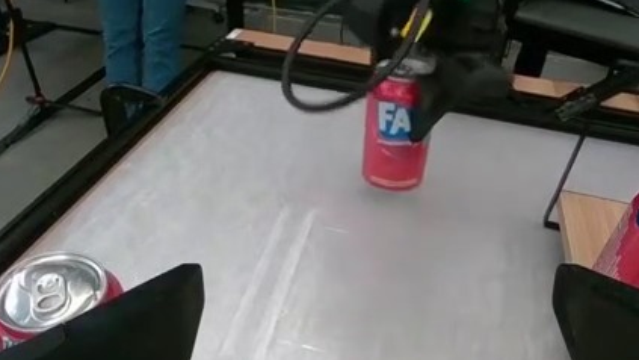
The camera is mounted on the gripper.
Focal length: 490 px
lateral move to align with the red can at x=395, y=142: 2.0 in right
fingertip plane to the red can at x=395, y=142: 13.9 in
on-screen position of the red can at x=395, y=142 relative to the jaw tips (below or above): above
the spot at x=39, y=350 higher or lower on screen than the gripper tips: lower
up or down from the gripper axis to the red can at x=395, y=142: down
